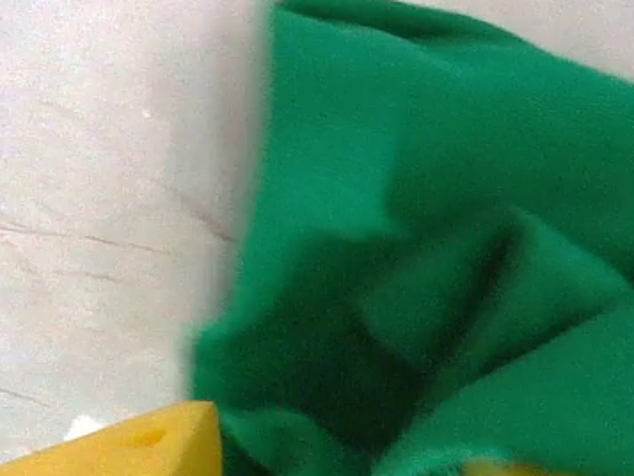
Input: In this image, which is closer: pixel (70, 288) or pixel (560, 290)?
Output: Pixel (560, 290)
Input: From where this photo was taken, how far away is the shirt near (572, 208)?
Output: About 11.5 centimetres
Input: For this image, determine the depth of pixel (116, 313).
Output: About 12.8 centimetres
